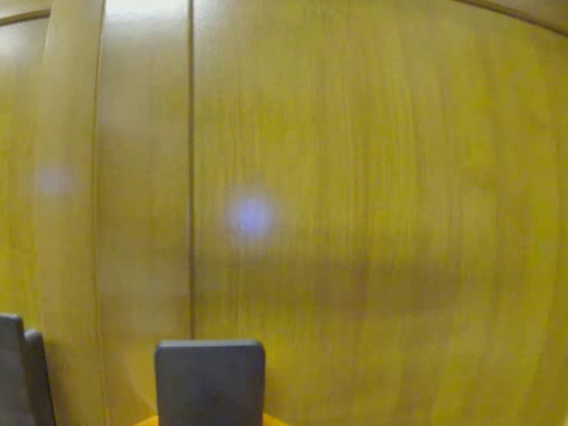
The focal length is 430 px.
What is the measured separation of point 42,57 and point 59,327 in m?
0.129

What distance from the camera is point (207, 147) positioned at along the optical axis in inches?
5.90

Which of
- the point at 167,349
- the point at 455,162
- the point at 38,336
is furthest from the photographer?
the point at 455,162

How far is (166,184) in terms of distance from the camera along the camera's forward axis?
0.145 metres

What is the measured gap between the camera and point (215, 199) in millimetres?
150

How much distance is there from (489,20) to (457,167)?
9.2 cm

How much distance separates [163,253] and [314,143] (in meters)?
0.073

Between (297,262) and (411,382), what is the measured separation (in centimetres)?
8.1

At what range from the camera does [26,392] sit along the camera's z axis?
0.121 metres

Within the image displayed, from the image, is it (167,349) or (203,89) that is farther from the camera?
(203,89)

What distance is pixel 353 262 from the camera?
0.159 m

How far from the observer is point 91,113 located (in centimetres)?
14.2

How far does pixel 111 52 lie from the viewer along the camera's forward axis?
5.61 inches

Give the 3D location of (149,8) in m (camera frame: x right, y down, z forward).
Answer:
(-0.050, -0.096, 0.145)

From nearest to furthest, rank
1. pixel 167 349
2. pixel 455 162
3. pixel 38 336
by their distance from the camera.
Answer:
pixel 167 349
pixel 38 336
pixel 455 162

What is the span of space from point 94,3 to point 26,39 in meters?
0.035

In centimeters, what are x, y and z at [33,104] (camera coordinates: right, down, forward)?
(-10.0, -5.3, 14.3)

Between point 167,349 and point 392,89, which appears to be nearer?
point 167,349

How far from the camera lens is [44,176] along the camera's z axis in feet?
0.459

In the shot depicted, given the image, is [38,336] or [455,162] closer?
[38,336]

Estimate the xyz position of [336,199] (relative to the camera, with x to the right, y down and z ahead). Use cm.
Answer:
(2.0, -0.6, 15.8)

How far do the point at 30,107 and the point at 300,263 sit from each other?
0.430ft

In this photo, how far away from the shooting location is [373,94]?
160mm
